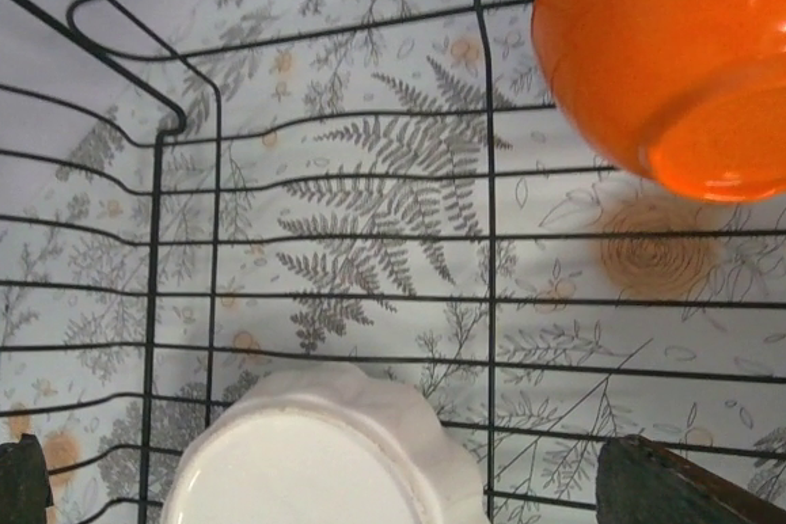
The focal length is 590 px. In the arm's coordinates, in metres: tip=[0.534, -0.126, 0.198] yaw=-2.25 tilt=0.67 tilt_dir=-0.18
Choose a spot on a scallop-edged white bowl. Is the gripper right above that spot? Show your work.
Scallop-edged white bowl: pixel (327, 490)
Going straight down, the gripper lands at: (467, 385)
Gap right in the image ≈ -0.043 m
Gap up in the image ≈ -0.034 m
Image right, in the arm's axes = (cos(yaw), sin(yaw)) = (cos(-2.25), sin(-2.25)) = (-0.628, -0.778)
Image up, in the arm's axes = (-sin(yaw), cos(yaw)) = (0.778, -0.628)
Move = gap right × image right + gap up × image up = -0.043 × (-0.628, -0.778) + (-0.034) × (0.778, -0.628) = (0.001, 0.055) m
New position = tip + move = (0.534, -0.126) + (0.001, 0.055) = (0.535, -0.071) m
Length of the move = √(0.001² + 0.055²) = 0.055 m
Lined up (within 0.02 m)? 0.055 ≥ 0.02, so no
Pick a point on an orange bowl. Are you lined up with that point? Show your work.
Orange bowl: pixel (706, 34)
Going straight down, the gripper lands at: (467, 385)
Gap right in the image ≈ 0.077 m
Gap up in the image ≈ 0.094 m
Image right, in the arm's axes = (cos(yaw), sin(yaw)) = (cos(-2.25), sin(-2.25)) = (-0.628, -0.778)
Image up, in the arm's axes = (-sin(yaw), cos(yaw)) = (0.778, -0.628)
Move = gap right × image right + gap up × image up = 0.077 × (-0.628, -0.778) + 0.094 × (0.778, -0.628) = (0.025, -0.119) m
New position = tip + move = (0.534, -0.126) + (0.025, -0.119) = (0.559, -0.245) m
Length of the move = √(0.025² + (-0.119)²) = 0.122 m
Lined up (within 0.02 m)? 0.122 ≥ 0.02, so no
